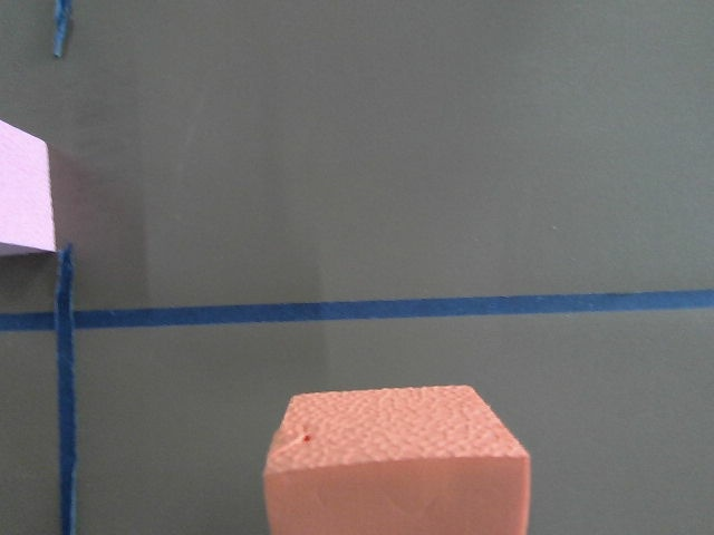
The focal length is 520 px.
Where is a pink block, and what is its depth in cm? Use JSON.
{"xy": [391, 461], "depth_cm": 11.4}
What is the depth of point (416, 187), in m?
0.287
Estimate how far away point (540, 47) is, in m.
0.291
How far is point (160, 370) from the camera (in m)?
0.280
